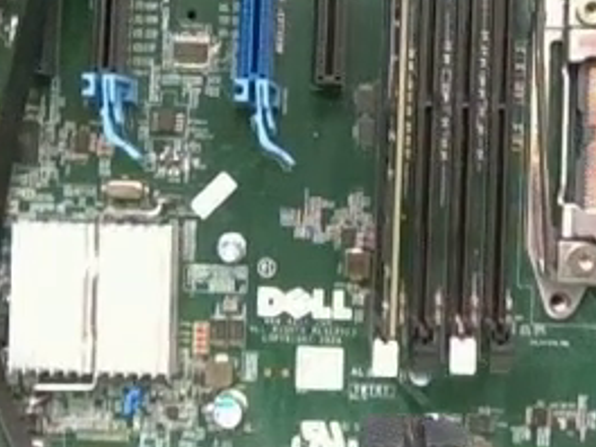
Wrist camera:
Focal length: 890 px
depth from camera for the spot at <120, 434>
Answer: Around 258 mm.
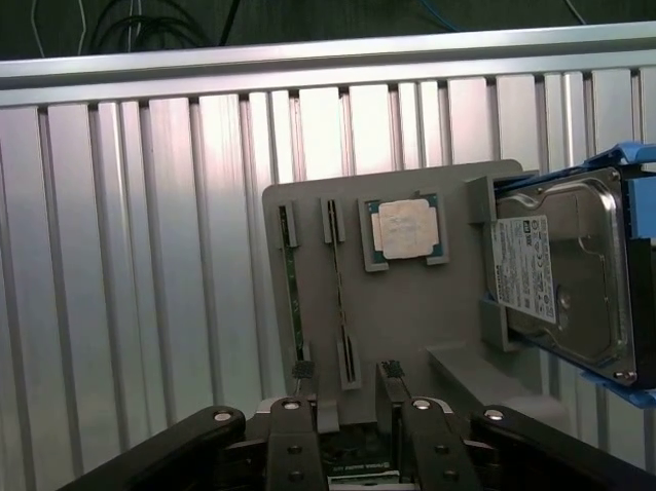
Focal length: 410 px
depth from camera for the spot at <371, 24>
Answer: Around 1105 mm.
